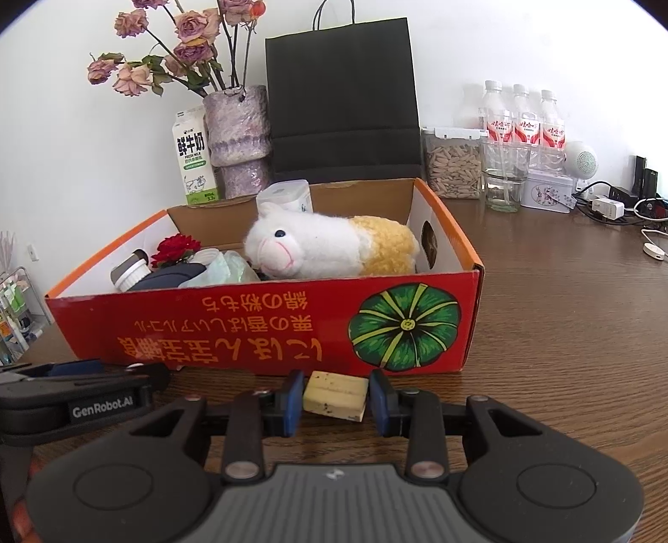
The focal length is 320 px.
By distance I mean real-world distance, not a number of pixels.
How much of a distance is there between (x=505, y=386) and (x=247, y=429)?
157 mm

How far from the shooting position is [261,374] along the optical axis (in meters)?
0.19

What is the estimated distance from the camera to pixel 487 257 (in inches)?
12.24

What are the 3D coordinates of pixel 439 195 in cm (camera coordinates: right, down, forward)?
(18.4, -13.6, 52.6)

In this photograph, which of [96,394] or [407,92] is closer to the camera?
[96,394]

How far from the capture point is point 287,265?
18.9 centimetres

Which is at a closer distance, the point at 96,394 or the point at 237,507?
the point at 237,507

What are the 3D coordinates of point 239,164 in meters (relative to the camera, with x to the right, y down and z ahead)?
(-0.178, -0.207, 0.559)

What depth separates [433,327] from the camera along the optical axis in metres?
0.16

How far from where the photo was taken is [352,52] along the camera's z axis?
0.44m

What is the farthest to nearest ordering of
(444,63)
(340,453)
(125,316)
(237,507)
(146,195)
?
(146,195), (444,63), (125,316), (340,453), (237,507)

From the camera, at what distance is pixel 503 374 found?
16.8 centimetres

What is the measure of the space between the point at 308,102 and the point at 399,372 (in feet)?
1.58

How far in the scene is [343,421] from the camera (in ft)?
0.51

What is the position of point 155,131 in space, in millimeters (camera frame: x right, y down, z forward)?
(-452, -369, 660)

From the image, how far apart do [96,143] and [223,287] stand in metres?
0.94

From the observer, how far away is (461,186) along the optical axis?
50.9cm

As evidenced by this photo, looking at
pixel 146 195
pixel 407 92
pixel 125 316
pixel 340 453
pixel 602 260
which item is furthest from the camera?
pixel 146 195

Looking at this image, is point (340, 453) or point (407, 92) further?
point (407, 92)

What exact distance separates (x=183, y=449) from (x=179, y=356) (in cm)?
15.0

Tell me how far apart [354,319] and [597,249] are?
1.229 feet

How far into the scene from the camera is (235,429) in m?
0.07

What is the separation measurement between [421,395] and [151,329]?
17.2cm
